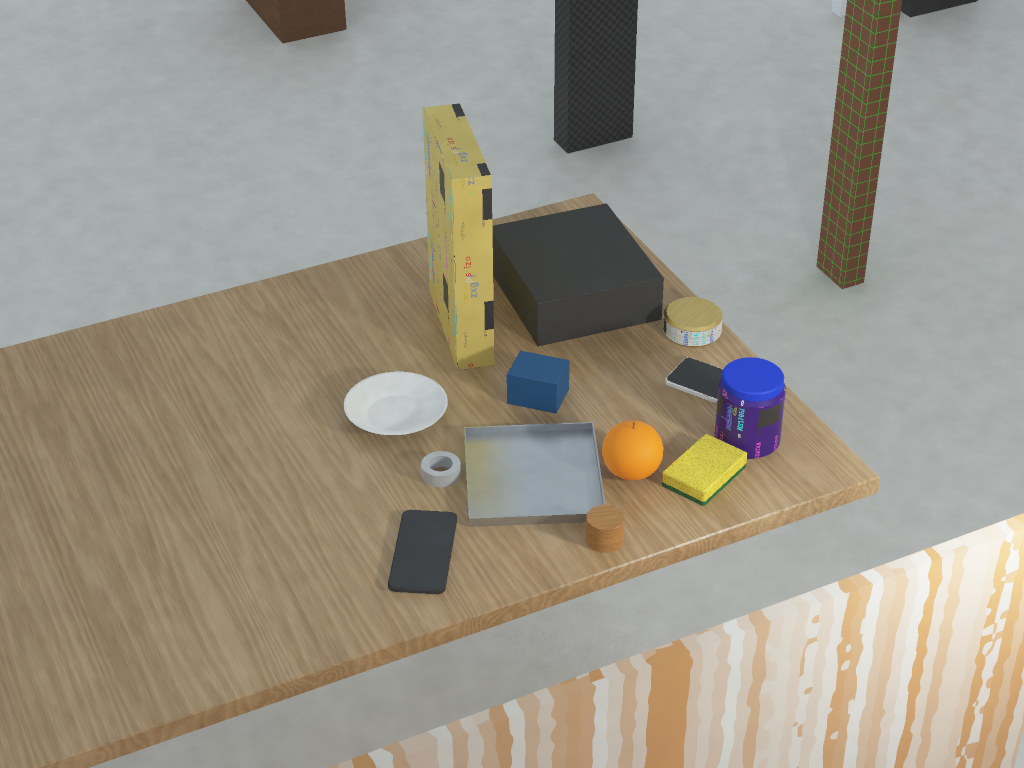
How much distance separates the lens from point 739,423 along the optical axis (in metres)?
2.352

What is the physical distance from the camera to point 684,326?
8.441 feet

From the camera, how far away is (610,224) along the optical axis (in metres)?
2.715

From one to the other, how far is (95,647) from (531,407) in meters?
0.686

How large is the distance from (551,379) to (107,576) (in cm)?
64.4

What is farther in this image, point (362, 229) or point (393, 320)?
point (362, 229)

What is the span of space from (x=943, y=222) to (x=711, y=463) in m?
2.266

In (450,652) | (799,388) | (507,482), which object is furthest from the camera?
(799,388)

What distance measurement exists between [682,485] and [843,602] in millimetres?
438

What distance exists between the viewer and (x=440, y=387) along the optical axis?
8.146 feet

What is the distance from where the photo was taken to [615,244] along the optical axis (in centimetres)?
267.1

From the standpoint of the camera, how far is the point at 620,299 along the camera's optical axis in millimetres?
2596

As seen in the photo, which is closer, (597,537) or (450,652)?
(597,537)

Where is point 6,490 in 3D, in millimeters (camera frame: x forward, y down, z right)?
(2348, 139, -658)

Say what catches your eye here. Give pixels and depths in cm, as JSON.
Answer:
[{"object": "sponge", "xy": [704, 469], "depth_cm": 233.5}, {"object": "jar", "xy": [751, 406], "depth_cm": 233.1}]

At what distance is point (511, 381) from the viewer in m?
2.461

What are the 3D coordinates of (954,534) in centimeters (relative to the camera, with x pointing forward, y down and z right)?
(350.3, 29.2, 86.0)

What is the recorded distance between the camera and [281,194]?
452.8 cm
